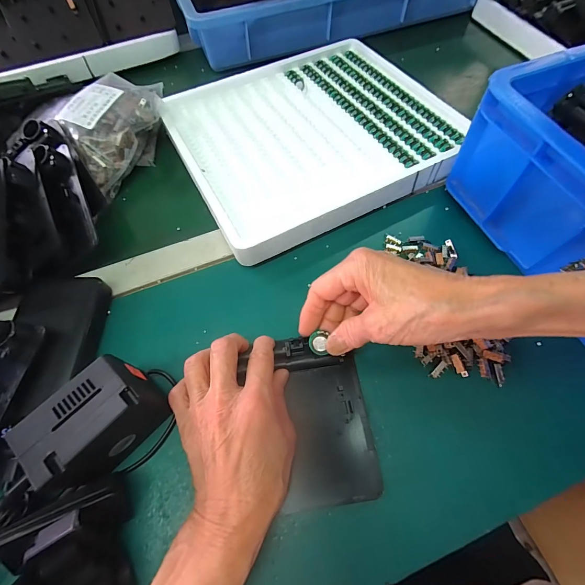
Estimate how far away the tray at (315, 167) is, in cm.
40.0
